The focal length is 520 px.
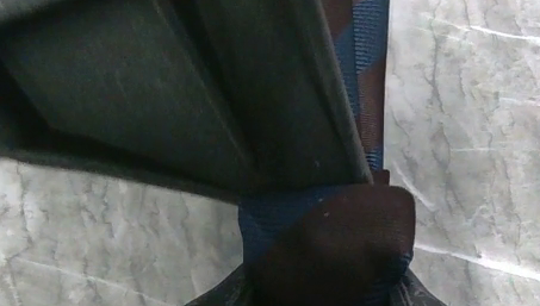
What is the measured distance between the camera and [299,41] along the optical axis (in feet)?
0.312

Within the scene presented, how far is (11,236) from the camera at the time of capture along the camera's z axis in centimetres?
17.6

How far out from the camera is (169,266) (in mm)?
163

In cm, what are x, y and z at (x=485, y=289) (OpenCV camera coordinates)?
(6.4, 4.1, 14.3)

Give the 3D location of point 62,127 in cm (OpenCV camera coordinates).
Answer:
(-3.7, -0.4, 10.2)

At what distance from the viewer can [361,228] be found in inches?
4.65

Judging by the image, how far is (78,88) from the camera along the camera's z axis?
0.097 meters

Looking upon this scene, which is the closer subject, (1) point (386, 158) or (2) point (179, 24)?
(2) point (179, 24)

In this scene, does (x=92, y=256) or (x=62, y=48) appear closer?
(x=62, y=48)

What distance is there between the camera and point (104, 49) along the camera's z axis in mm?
93

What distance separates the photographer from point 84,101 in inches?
3.90

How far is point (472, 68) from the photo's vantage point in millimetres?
163

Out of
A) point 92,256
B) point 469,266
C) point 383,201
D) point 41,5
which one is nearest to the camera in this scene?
point 41,5

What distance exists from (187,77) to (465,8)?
11.4 cm

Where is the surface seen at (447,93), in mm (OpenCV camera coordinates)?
(58, -20, 163)

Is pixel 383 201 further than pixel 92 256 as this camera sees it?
No

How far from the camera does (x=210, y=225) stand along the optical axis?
0.165m

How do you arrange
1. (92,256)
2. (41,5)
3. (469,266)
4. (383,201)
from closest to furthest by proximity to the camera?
(41,5)
(383,201)
(469,266)
(92,256)

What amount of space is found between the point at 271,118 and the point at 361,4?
0.085 meters

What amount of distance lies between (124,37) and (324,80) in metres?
0.035

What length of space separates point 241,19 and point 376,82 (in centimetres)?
8.3

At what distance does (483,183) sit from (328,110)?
74 millimetres

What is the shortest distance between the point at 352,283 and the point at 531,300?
0.206ft
